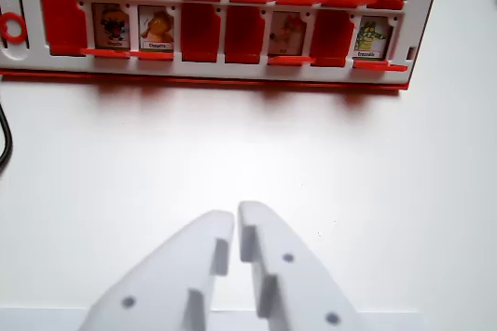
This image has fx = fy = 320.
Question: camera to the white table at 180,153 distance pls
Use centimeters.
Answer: Roughly 23.0 cm

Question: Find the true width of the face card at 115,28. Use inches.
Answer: Roughly 1.0 in

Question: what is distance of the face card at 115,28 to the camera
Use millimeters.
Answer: Roughly 233 mm

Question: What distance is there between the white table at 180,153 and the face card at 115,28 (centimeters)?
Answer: Roughly 10.2 cm

